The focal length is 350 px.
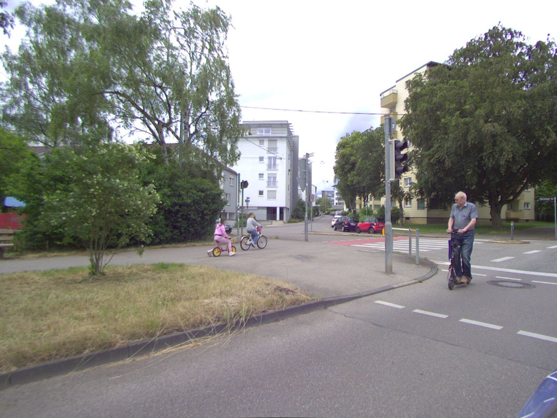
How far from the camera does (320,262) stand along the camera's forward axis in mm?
9248

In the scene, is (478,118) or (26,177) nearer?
(26,177)

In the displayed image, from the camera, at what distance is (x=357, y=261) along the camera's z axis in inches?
375

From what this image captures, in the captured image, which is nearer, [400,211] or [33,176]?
[33,176]

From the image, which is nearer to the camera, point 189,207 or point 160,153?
point 189,207

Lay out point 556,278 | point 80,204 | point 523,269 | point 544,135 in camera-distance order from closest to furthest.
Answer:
1. point 80,204
2. point 556,278
3. point 523,269
4. point 544,135

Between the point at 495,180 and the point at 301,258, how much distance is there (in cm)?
2521

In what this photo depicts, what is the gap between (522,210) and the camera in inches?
2017

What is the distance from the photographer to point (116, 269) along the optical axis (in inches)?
318

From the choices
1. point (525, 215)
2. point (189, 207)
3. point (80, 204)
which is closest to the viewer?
point (80, 204)

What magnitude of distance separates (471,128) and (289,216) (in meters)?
44.3

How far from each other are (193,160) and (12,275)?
10.9 metres

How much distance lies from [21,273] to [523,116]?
29344mm

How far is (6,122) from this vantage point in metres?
22.7

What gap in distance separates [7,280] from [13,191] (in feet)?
19.6

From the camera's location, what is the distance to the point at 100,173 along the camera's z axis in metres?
6.93

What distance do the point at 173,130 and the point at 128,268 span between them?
41.7 ft

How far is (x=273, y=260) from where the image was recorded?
965cm

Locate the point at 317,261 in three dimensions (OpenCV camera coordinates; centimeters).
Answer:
(108, 138, 954)

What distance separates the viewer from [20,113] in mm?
23209

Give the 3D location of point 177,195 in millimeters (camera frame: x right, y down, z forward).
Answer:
(-4502, -587, 15399)

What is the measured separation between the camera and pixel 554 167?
27.7 meters

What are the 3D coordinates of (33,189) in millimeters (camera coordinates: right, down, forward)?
(-8121, -620, 11497)
